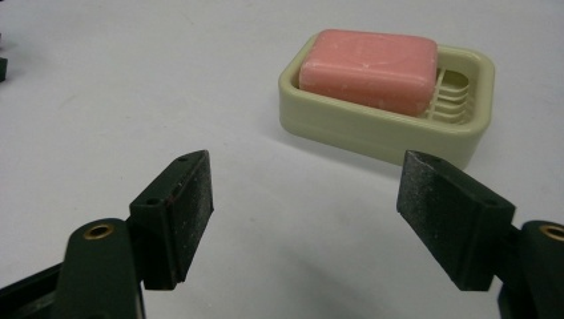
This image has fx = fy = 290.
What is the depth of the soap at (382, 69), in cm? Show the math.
Actual size ≈ 7.4 cm
Endpoints: (307, 53), (433, 80)
Size in pixels = √((433 - 307)² + (80 - 53)²) = 129 px
Distance = focal length · actual size / size in pixels = 290 · 7.4 / 129 = 16.6 cm
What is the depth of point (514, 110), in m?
0.196
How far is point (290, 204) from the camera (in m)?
0.165
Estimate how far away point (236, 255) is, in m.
0.149
